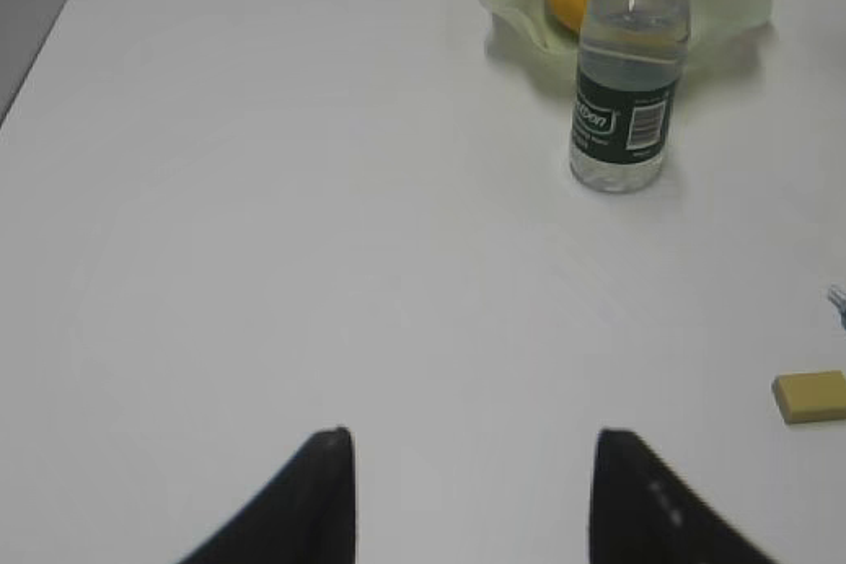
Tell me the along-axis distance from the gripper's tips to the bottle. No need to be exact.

34 cm

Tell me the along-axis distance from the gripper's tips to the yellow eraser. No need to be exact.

24 cm

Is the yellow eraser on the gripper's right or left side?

Right

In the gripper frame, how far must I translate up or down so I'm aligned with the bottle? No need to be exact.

5 cm up

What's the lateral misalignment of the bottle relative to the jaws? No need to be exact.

9 cm to the right

